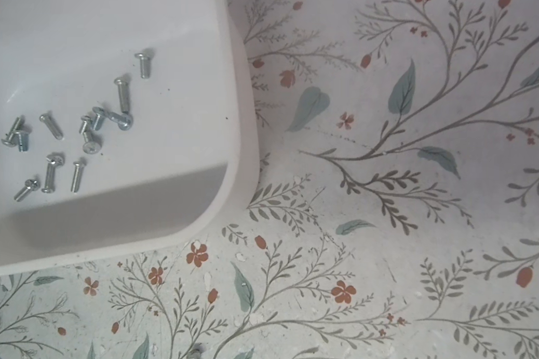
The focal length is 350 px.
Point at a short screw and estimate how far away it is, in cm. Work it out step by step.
Location: (121, 81)
Edges: (120, 76), (128, 113)
Size in the image = √((128 - 120)² + (113 - 76)²) = 38 px
Physical size ≈ 2.7 cm
Depth = focal length × physical size / size in the image = 350 × 2.7 / 38 = 24.9 cm
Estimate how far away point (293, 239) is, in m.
0.231
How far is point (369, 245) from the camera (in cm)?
21.9
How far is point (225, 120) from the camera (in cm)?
24.5
